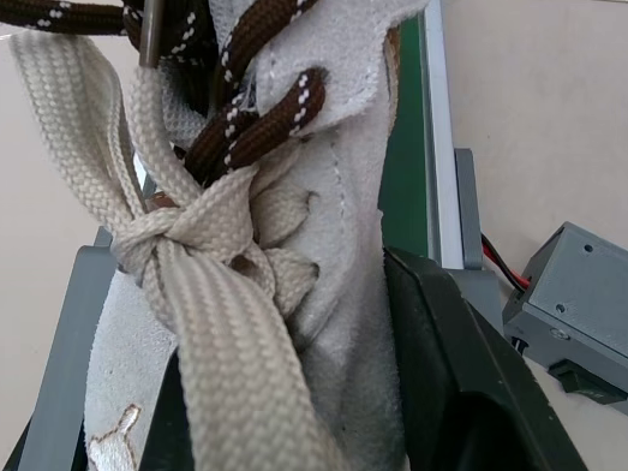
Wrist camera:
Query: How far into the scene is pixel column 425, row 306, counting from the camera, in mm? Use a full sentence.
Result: From where the picture was taken, pixel column 425, row 306 is about 74 mm away.
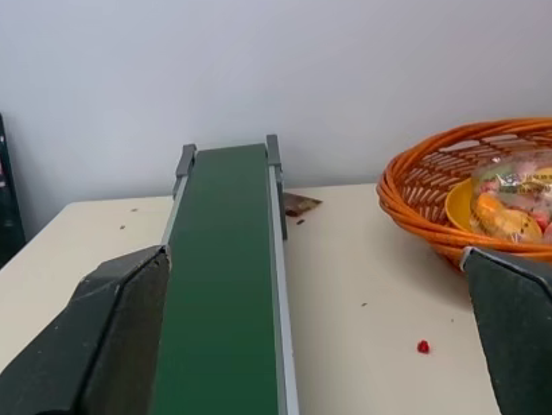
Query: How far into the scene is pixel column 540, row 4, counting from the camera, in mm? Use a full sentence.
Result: From where the picture was taken, pixel column 540, row 4 is about 553 mm away.
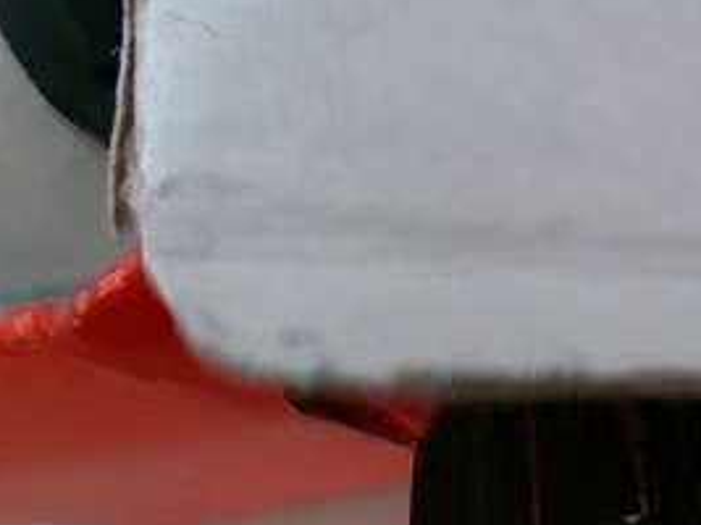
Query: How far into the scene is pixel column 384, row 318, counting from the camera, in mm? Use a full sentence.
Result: From where the picture was taken, pixel column 384, row 318 is about 61 mm away.
